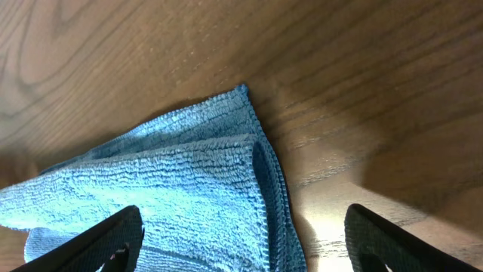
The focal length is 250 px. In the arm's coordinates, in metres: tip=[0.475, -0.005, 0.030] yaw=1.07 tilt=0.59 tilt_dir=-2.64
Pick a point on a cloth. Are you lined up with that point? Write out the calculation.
Cloth: at (190, 167)
Spot straight below the gripper: (257, 209)
Gap right in the picture ~ -0.033 m
Gap up in the picture ~ 0.016 m
Picture right, in the arm's axes = (cos(yaw), sin(yaw)) = (cos(1.07), sin(1.07)) = (0.480, 0.877)
Picture up, in the arm's axes = (-sin(yaw), cos(yaw)) = (-0.877, 0.480)
Move = gap right * picture right + gap up * picture up = -0.033 * (0.480, 0.877) + 0.016 * (-0.877, 0.480) = (-0.030, -0.021) m
Target = tip + move = (0.475, -0.005) + (-0.030, -0.021) = (0.445, -0.026) m
Length of the move = sqrt((-0.030)**2 + (-0.021)**2) = 0.037 m
Lined up (within 0.02 m)? 0.037 >= 0.02, so no
